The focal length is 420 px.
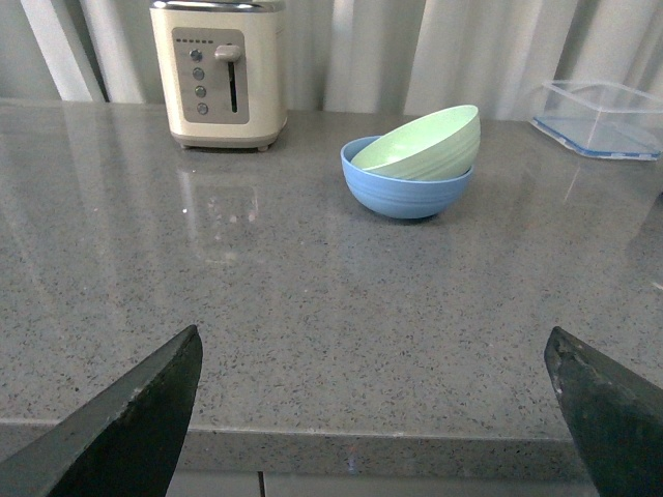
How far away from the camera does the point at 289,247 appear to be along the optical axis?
37.4 cm

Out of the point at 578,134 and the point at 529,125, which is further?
the point at 529,125

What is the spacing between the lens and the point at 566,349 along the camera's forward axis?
9.3 centimetres

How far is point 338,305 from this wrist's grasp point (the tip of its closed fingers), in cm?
20.9

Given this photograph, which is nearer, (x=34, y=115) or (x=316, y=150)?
(x=316, y=150)

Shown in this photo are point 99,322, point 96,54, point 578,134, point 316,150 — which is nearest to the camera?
point 99,322

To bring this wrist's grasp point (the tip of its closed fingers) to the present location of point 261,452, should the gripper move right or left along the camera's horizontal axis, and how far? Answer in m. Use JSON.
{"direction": "left", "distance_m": 0.048}

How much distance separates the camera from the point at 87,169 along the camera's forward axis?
50.8 centimetres

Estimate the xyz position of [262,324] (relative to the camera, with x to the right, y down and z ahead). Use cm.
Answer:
(-4.8, 4.9, 28.9)

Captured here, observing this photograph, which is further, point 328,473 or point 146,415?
point 328,473

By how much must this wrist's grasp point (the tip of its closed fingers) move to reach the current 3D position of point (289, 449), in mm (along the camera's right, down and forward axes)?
(-32, 86, 125)

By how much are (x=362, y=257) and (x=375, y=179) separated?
0.08 metres

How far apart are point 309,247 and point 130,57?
23.82 inches

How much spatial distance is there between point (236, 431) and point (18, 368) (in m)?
0.14

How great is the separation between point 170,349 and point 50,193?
1.516ft

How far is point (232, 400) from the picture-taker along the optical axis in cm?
23.6

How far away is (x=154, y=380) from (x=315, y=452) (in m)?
0.17

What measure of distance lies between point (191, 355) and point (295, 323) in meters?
0.20

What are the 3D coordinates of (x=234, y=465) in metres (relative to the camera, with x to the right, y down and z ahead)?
(-0.055, 0.120, 0.233)

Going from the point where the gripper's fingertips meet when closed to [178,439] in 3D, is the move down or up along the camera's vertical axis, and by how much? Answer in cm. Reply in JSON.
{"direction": "down", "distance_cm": 1.8}

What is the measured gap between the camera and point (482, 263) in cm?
36.8

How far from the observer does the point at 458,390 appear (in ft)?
0.81

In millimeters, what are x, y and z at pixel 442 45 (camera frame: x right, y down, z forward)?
(196, -368, 720)

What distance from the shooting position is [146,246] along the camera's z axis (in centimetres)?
36.6

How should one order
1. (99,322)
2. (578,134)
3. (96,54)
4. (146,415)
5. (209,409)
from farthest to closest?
(96,54) > (578,134) > (99,322) > (209,409) > (146,415)

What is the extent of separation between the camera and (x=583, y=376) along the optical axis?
0.09m

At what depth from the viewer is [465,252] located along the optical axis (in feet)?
1.26
